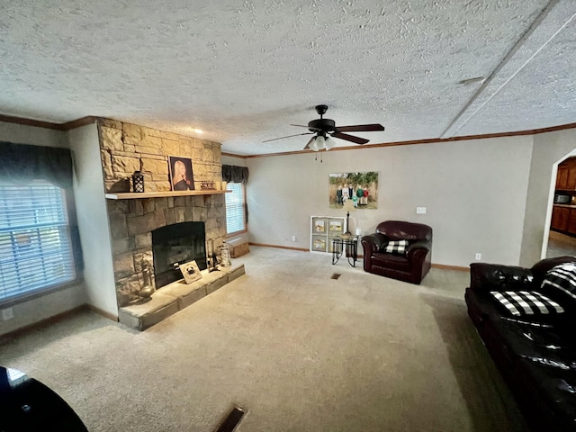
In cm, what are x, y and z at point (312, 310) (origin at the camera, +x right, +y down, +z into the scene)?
(33, 124, 307)

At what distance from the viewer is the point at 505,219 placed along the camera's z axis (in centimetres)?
402

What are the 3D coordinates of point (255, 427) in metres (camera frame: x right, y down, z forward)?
(-0.22, 1.44, 1.59)

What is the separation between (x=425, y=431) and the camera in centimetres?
154

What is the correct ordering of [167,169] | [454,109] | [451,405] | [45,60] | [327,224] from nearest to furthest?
[45,60], [451,405], [454,109], [167,169], [327,224]

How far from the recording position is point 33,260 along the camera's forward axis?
110 inches

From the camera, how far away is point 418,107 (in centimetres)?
252

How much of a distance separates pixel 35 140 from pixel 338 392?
4165 millimetres

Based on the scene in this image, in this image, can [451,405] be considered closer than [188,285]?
Yes

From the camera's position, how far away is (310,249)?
18.8ft

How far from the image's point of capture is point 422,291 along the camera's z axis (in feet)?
11.6

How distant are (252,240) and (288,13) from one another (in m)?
5.72

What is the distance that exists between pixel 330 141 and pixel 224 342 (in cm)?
244

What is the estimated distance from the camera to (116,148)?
279 centimetres

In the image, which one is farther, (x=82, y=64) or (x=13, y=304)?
(x=13, y=304)

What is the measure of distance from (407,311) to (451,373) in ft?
3.29

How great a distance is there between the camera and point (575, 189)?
678cm

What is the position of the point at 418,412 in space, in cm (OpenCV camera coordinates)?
(94, 140, 167)

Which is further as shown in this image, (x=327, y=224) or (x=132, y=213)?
(x=327, y=224)

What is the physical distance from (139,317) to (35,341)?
3.49ft

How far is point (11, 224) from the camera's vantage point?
102 inches

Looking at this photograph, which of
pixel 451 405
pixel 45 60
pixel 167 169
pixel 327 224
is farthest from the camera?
pixel 327 224

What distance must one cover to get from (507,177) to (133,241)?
19.1ft
